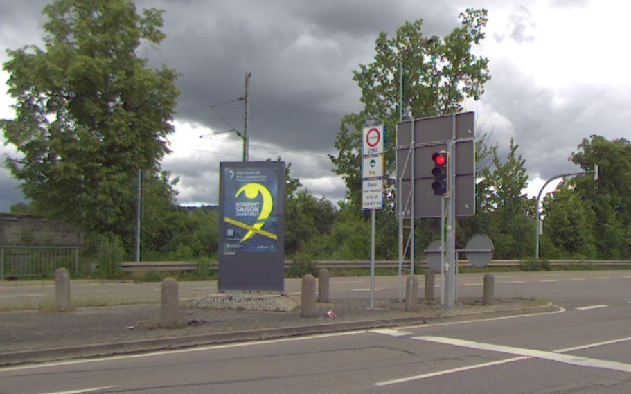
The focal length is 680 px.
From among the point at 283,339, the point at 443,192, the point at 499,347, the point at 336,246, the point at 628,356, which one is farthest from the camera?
the point at 336,246

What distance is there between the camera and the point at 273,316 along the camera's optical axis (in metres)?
10.9

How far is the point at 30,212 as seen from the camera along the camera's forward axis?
29166 mm

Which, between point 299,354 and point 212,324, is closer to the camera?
point 299,354

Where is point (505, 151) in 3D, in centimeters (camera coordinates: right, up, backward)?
(1324, 303, -4668)

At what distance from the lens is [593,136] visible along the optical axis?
51.8 meters

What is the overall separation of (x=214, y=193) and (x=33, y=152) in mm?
11869

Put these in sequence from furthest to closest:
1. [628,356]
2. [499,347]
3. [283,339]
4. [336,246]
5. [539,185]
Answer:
[539,185] → [336,246] → [283,339] → [499,347] → [628,356]

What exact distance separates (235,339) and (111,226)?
1644cm

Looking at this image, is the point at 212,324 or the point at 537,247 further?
the point at 537,247

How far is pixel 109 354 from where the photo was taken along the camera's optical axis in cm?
839

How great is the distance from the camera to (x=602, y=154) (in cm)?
5163

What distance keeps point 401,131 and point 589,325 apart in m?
7.10

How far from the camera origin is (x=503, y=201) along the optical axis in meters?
43.7

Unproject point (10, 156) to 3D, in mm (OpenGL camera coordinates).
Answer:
(-10726, 1344, -25491)

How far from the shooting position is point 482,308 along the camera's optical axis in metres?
14.1

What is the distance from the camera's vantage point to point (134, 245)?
81.1 ft

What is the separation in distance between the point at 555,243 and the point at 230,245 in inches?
1525

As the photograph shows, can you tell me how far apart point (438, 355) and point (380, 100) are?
29488 millimetres

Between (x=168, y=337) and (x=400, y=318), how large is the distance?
4.67m

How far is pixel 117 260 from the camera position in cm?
2280

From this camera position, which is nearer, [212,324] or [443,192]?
[212,324]

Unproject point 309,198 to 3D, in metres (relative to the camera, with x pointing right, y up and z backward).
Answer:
(-0.40, -0.13, -54.49)
